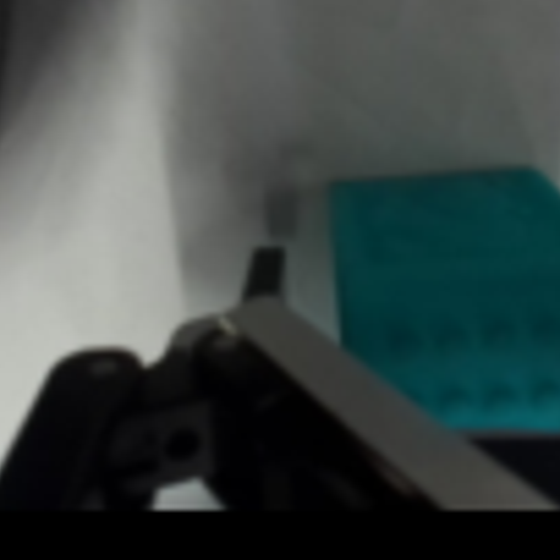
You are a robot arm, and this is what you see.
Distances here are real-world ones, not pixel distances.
The vector from the point at (282,161) to the point at (343,222) has a length of 1.1 inches.
The camera is separated from the point at (183,249) by 6.9 inches.
In the real scene, the point at (183,249) and the point at (425,46) are separated by 3.1 inches, point to point.
Looking through the camera, the point at (282,161) is about 6.4 inches away.
